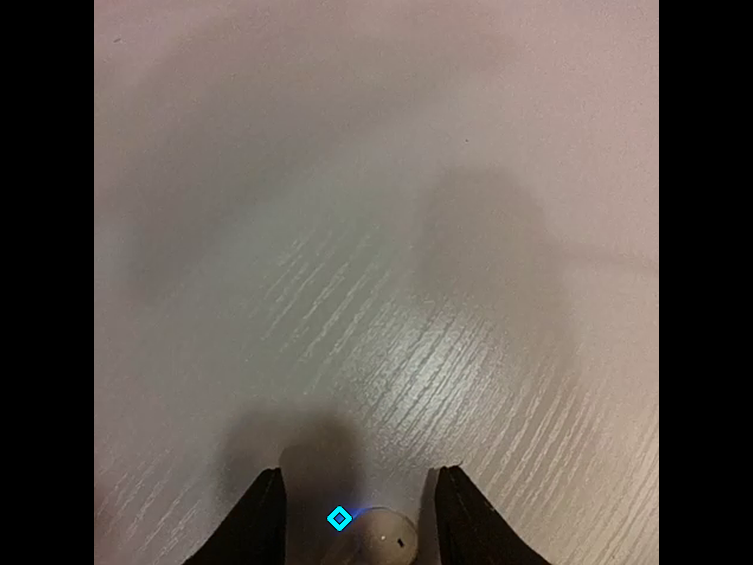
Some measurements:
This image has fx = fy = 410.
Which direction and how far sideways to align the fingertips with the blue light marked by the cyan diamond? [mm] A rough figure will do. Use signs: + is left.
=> +5
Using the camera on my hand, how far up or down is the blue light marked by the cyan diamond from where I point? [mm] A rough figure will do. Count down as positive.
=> +9
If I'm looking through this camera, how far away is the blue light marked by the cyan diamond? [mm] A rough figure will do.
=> 93
